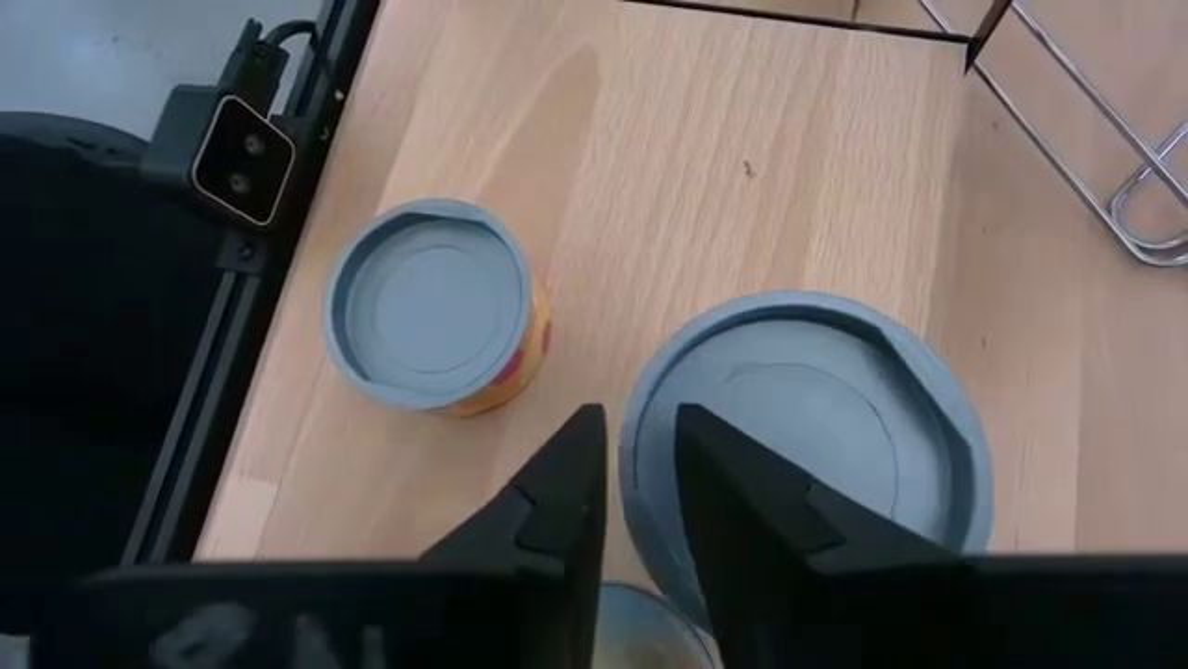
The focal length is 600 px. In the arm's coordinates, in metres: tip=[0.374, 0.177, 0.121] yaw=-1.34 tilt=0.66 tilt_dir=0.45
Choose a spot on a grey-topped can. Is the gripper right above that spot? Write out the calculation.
Grey-topped can: pixel (800, 446)
Going straight down, the gripper lands at: (651, 437)
Offset right in the picture ≈ 0.027 m
Offset up in the picture ≈ -0.001 m
Picture right, in the arm's axes = (cos(yaw), sin(yaw)) = (cos(-1.34), sin(-1.34)) = (0.229, -0.973)
Picture up, in the arm's axes = (-sin(yaw), cos(yaw)) = (0.973, 0.229)
Move = offset right × picture right + offset up × picture up = 0.027 × (0.229, -0.973) + (-0.001) × (0.973, 0.229) = (0.005, -0.026) m
Target = tip + move = (0.374, 0.177) + (0.005, -0.026) = (0.379, 0.151) m
Length of the move = √(0.005² + (-0.026)²) = 0.026 m
Lined up (within 0.02 m)? 0.026 ≥ 0.02, so no
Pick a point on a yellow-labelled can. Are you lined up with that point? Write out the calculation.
Yellow-labelled can: pixel (437, 307)
Going straight down, the gripper lands at: (651, 437)
Offset right in the picture ≈ -0.068 m
Offset up in the picture ≈ 0.046 m
Picture right, in the arm's axes = (cos(yaw), sin(yaw)) = (cos(-1.34), sin(-1.34)) = (0.229, -0.973)
Picture up, in the arm's axes = (-sin(yaw), cos(yaw)) = (0.973, 0.229)
Move = offset right × picture right + offset up × picture up = -0.068 × (0.229, -0.973) + 0.046 × (0.973, 0.229) = (0.029, 0.077) m
Target = tip + move = (0.374, 0.177) + (0.029, 0.077) = (0.403, 0.254) m
Length of the move = √(0.029² + 0.077²) = 0.082 m
Lined up (within 0.02 m)? 0.082 ≥ 0.02, so no
